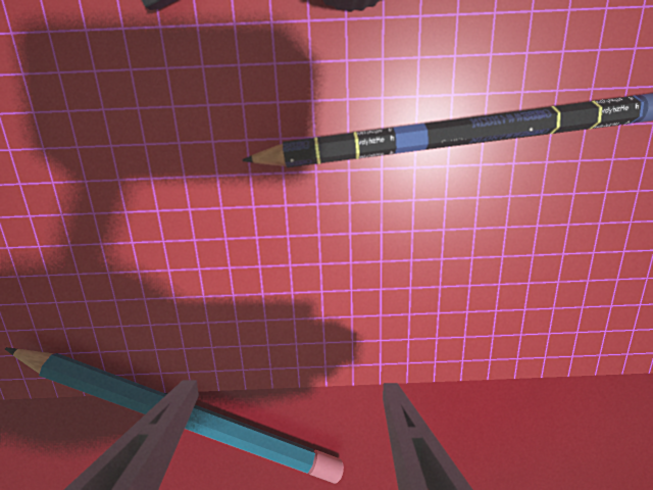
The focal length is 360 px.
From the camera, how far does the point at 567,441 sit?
0.484ft

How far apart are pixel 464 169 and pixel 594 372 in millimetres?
96

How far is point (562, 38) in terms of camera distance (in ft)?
0.330

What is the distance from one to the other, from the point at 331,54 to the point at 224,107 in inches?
1.35

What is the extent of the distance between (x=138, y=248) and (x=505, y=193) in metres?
0.121

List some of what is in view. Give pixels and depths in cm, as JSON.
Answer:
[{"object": "pencil", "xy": [197, 422], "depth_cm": 13.1}]

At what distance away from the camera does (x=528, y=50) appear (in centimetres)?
10.1

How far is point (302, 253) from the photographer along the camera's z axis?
119 millimetres

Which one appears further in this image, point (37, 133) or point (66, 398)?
point (66, 398)

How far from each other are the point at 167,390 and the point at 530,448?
14.9 centimetres

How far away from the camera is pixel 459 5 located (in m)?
0.098

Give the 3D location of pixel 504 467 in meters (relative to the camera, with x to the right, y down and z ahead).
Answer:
(0.076, 0.094, 0.152)

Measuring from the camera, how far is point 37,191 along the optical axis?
0.112m

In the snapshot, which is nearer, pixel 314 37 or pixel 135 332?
pixel 314 37

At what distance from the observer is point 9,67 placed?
0.332 feet

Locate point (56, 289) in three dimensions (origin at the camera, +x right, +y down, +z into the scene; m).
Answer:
(-0.093, 0.015, 0.122)

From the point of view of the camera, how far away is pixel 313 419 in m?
0.142
